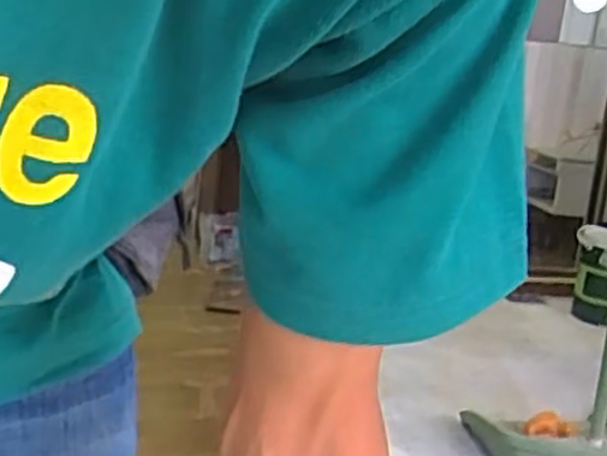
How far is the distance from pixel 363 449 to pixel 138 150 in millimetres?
168

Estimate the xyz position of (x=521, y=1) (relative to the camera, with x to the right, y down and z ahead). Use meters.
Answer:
(0.073, -0.076, 0.275)

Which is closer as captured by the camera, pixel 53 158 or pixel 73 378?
pixel 53 158

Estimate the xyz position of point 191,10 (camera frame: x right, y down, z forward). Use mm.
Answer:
(-33, -64, 252)

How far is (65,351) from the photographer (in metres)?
0.51

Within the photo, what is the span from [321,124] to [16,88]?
0.311ft

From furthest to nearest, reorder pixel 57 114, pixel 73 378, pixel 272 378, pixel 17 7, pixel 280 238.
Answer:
pixel 73 378
pixel 272 378
pixel 280 238
pixel 57 114
pixel 17 7

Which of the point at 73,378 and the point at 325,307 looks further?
the point at 73,378

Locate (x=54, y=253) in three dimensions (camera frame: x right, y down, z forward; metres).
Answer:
(-0.091, 0.009, 0.325)

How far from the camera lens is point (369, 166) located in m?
0.29

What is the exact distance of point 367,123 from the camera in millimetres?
288

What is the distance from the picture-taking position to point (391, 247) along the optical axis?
0.30m

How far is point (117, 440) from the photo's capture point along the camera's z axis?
1.783 ft

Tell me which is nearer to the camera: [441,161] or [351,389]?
[441,161]

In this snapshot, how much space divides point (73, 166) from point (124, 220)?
0.04 m

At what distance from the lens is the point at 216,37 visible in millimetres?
255

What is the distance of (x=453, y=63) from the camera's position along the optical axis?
0.912 ft

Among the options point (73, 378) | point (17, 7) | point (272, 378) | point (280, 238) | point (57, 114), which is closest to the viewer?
point (17, 7)

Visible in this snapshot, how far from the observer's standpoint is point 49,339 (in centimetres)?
49.4

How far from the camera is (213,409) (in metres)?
2.25

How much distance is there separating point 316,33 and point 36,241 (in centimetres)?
13.1

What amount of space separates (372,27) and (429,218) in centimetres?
7.4

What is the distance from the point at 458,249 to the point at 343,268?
4.6 centimetres
